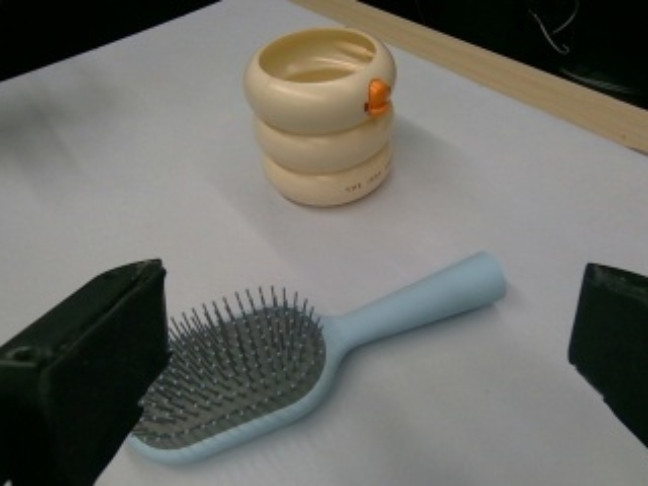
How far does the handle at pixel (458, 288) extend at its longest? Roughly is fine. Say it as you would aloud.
Ten centimetres.

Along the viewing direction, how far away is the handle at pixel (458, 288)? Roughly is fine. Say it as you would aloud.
Twenty-five centimetres.

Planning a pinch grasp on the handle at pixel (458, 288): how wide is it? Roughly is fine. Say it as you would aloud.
Two centimetres.

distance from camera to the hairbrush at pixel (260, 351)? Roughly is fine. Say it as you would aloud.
Twenty-four centimetres.

